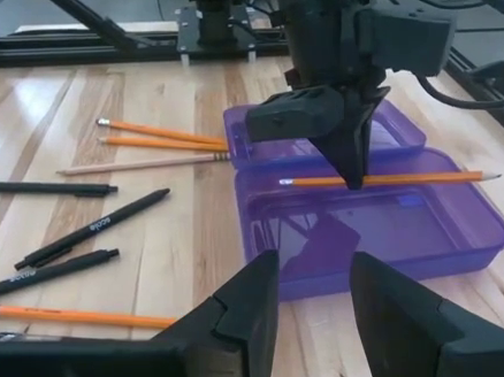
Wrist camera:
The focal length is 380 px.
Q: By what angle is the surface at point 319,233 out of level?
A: 0 degrees
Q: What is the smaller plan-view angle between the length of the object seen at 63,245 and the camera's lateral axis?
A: 23 degrees
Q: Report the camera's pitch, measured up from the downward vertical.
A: 47 degrees
